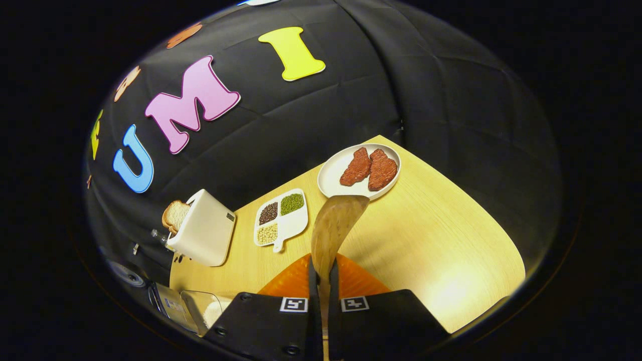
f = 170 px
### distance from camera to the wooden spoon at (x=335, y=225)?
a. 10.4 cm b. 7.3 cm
a

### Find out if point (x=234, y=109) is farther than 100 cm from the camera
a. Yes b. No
b

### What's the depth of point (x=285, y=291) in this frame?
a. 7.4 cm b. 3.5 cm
a

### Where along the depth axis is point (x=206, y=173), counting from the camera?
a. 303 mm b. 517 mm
b

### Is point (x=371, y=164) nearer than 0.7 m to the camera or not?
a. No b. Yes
b

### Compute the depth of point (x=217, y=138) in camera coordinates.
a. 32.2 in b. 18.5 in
b

